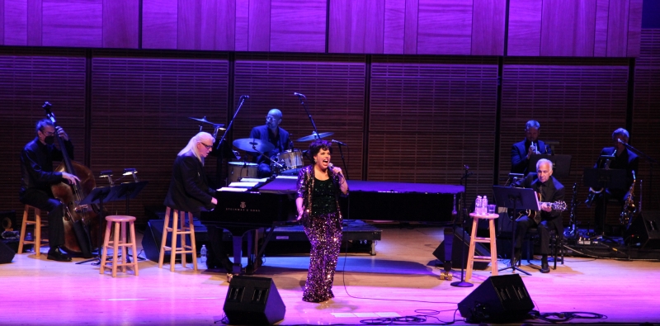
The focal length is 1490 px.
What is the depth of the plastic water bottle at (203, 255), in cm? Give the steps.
Edge pixels: (203, 244), (203, 264)
Actual size ~ 21.0 cm
Size in pixels = 264 - 244 = 20 px
Distance = focal length * actual size / size in pixels = 1490 * 21.0 / 20 = 1564.5 cm
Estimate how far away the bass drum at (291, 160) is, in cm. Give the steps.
Edge pixels: (276, 161), (303, 161)
Actual size ~ 30.8 cm
Size in pixels = 303 - 276 = 27 px
Distance = focal length * actual size / size in pixels = 1490 * 30.8 / 27 = 1699.7 cm
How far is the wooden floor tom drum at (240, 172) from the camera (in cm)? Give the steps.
Edge pixels: (227, 172), (257, 172)
Actual size ~ 35.0 cm
Size in pixels = 257 - 227 = 30 px
Distance = focal length * actual size / size in pixels = 1490 * 35.0 / 30 = 1738.3 cm
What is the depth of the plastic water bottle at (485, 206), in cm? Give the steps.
Edge pixels: (484, 195), (484, 214)
Actual size ~ 17.7 cm
Size in pixels = 214 - 195 = 19 px
Distance = focal length * actual size / size in pixels = 1490 * 17.7 / 19 = 1388.1 cm
